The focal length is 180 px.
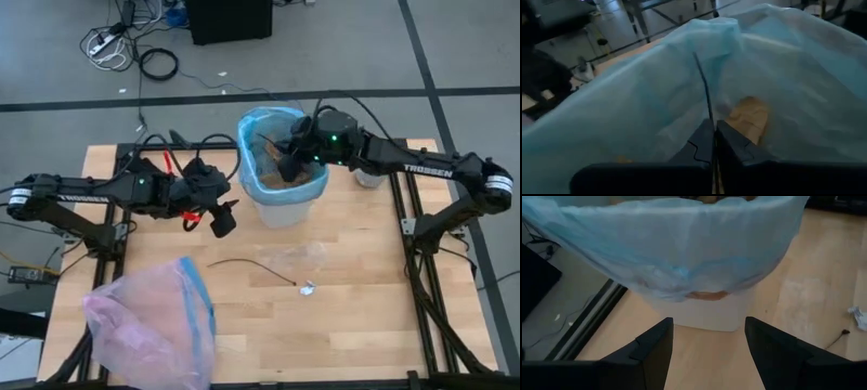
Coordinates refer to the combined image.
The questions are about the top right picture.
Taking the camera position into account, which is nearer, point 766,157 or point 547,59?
point 766,157

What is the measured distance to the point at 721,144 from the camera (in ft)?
0.277

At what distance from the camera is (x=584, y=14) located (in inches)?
31.86

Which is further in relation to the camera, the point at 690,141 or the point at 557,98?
the point at 557,98

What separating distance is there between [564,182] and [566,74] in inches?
16.59

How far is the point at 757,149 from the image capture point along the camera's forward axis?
0.067 m

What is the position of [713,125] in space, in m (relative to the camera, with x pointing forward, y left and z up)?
(0.094, -0.009, -0.015)

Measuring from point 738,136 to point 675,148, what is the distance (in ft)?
0.408

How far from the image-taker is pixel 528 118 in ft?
1.446

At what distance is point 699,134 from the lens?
83mm

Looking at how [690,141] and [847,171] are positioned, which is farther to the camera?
[690,141]

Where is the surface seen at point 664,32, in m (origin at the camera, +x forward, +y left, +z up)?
(2.366, 0.441, 0.888)

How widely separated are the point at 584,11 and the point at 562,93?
549 millimetres

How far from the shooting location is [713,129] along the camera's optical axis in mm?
88

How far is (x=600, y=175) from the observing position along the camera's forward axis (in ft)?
0.115

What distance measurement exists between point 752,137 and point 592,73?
1.949 ft

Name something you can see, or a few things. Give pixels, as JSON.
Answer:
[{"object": "thin dark twig", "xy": [706, 87]}]

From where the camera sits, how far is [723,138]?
0.267 feet
